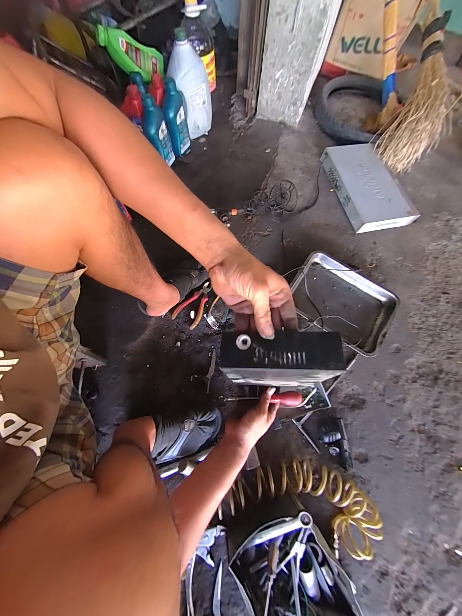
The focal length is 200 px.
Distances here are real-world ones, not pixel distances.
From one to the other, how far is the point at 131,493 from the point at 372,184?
117.6 cm

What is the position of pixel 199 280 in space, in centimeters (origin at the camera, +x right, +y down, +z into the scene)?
(-11.0, -9.4, 70.3)

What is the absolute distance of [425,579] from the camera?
20.26 inches

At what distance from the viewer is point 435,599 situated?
19.78 inches

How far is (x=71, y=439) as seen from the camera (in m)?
0.27

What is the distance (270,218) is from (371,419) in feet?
2.58

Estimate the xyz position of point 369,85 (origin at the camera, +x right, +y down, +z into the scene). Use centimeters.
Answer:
(72.4, -116.2, 106.2)

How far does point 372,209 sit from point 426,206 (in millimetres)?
335

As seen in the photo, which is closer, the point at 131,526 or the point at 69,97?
the point at 131,526

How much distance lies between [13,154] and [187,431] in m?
0.59

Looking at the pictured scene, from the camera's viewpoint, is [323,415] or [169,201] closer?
[169,201]

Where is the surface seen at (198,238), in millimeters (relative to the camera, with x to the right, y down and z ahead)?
(-44, -96, 280)

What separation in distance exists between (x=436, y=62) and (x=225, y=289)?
4.247ft

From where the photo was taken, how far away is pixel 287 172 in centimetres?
92.0

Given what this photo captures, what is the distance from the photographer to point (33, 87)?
0.20m

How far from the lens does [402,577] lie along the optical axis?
20.24 inches

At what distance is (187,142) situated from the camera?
938 millimetres

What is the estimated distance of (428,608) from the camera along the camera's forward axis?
49.7 centimetres

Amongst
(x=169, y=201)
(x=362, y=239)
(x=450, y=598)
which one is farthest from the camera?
(x=362, y=239)

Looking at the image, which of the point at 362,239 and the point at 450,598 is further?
the point at 362,239

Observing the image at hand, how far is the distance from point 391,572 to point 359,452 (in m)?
0.26

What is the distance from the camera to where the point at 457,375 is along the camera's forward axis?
2.230ft

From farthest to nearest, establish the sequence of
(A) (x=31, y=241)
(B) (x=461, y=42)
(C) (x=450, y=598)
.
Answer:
(B) (x=461, y=42)
(C) (x=450, y=598)
(A) (x=31, y=241)
